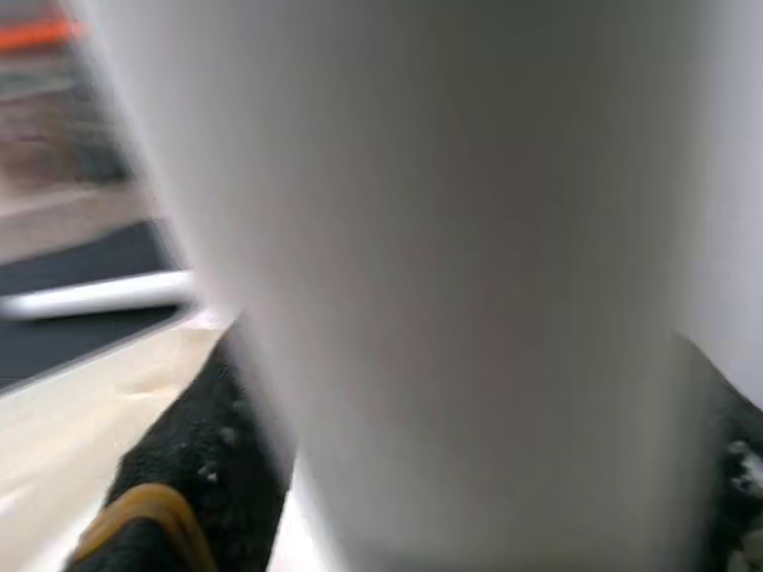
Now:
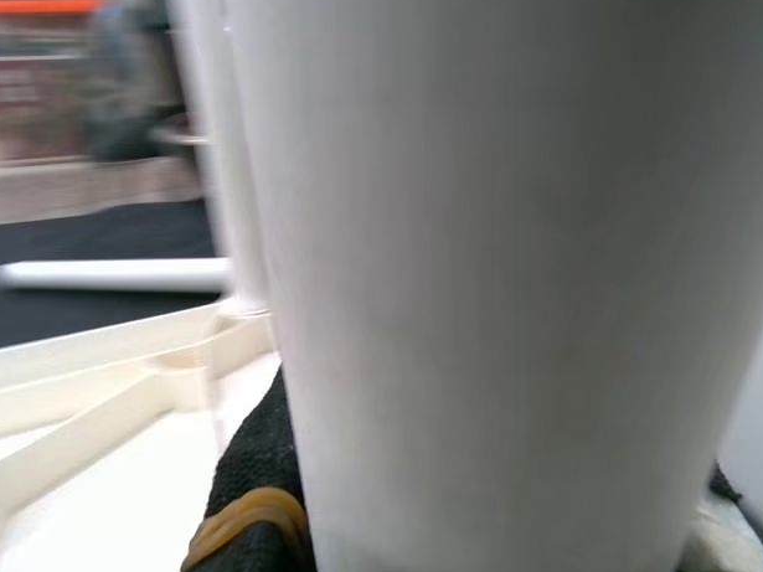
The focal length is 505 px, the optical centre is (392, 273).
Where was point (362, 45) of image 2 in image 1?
out of view
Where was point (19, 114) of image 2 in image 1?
[18, 150]
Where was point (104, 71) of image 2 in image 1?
[95, 97]
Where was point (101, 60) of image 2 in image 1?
[90, 86]
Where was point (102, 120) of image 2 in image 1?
[98, 146]
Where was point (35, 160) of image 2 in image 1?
[39, 194]
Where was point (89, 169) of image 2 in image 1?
[92, 196]
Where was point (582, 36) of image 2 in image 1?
out of view
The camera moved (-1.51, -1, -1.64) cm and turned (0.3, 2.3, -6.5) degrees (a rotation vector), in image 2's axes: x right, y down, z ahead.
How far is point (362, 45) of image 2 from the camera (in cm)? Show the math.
Same point in image 1: out of view, so can't triangulate
Depth by eye ≈ 4.1 cm
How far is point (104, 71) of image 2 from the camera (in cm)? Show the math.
Same point in image 1: (95, 97)
Lens distortion: small
With the camera's turn undone = (95, 97) rotated by (-0.3, -2.3, 6.5) degrees = (90, 61)
Disparity in x = 90 - 104 = -14 px
Pixels from centre = 90 - 392 = -302 px
Depth = (focal length × move right - pixels from centre × move ahead) / disparity = (505 × (-1.51) - (-302) × (-1.64)) / (-14) = (-762.55 - 495.28) / (-14) = -1257.83 / (-14) = 89.8 cm
